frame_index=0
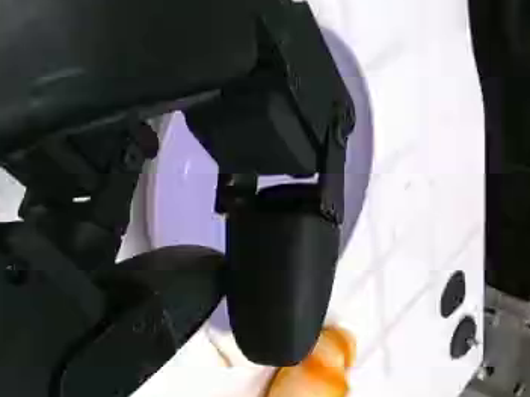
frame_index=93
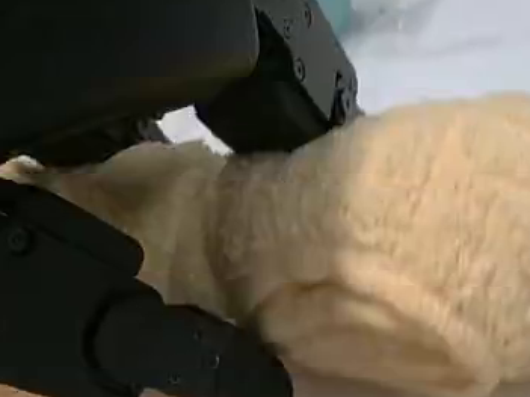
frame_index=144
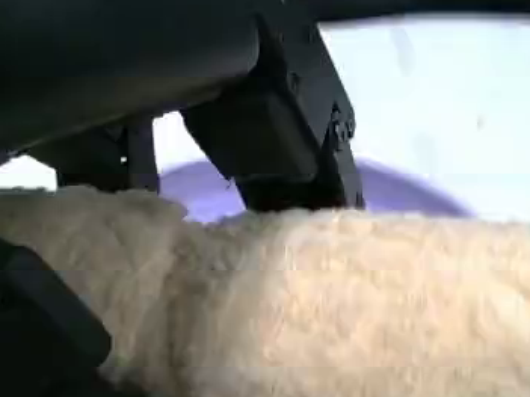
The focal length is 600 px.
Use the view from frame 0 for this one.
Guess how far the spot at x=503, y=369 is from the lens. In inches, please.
96.2 inches
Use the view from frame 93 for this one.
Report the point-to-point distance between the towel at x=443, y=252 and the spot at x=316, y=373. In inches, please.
2.6 inches
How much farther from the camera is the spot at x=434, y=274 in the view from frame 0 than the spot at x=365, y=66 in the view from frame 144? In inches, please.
7.8 inches
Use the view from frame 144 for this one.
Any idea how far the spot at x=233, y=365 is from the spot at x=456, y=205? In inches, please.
7.7 inches
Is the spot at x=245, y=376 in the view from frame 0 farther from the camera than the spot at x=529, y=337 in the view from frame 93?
yes
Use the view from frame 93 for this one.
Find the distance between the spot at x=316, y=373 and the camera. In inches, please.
6.0 inches
